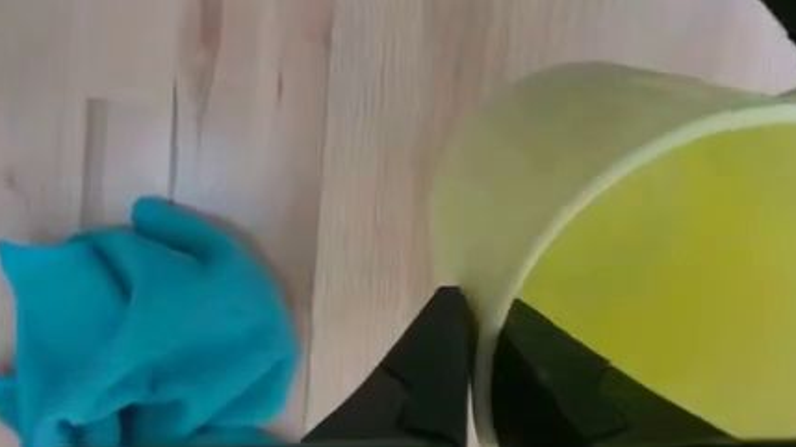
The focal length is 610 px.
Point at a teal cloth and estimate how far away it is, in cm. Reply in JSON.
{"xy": [156, 358], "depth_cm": 28.1}
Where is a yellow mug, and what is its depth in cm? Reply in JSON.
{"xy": [728, 229], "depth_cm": 13.8}
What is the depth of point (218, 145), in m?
0.33
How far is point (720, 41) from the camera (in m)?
0.23
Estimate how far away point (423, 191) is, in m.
0.21
